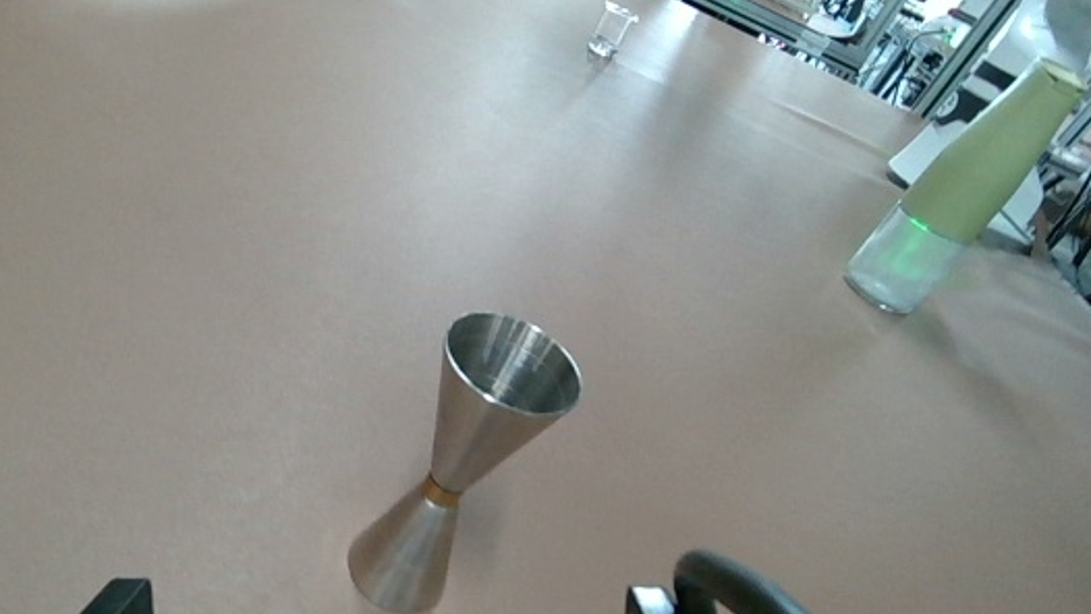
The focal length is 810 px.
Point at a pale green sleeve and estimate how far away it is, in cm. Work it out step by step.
Location: (961, 191)
Edge pixels: (971, 126), (1026, 175)
Span in the image = √((1026 − 971)² + (175 − 126)²) = 74 px
True span ≈ 5.9 cm
Distance from the camera = focal length × true span ÷ span in the image = 810 × 5.9 ÷ 74 = 64.6 cm
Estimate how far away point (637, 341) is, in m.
0.538
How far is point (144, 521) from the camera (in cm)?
29.8
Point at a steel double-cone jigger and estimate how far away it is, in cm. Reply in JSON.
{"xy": [463, 478], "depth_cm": 28.0}
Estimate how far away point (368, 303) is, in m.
0.457
